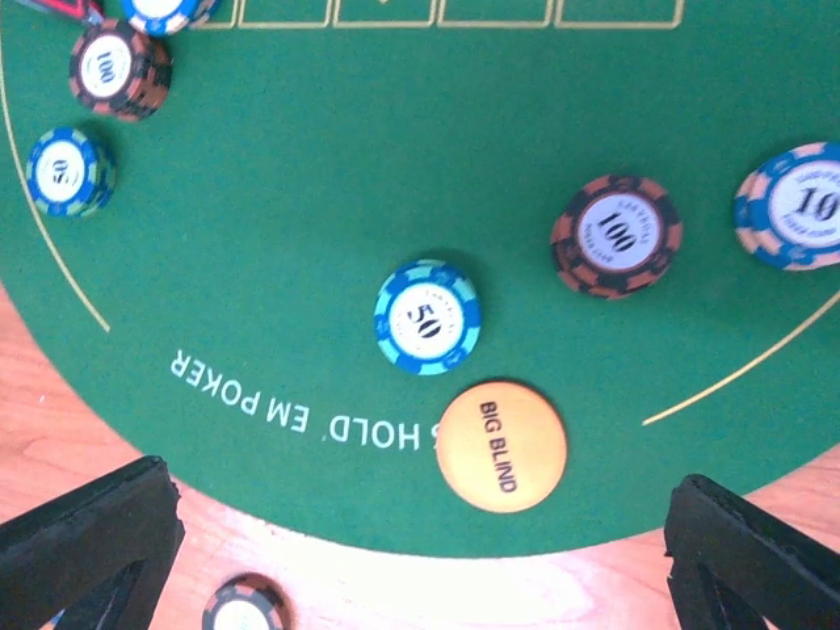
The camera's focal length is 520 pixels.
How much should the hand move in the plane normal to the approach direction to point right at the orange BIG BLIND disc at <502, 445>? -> right 1.1 inches / down 2.2 inches
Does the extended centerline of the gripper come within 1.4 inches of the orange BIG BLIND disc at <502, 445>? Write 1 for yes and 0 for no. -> 0
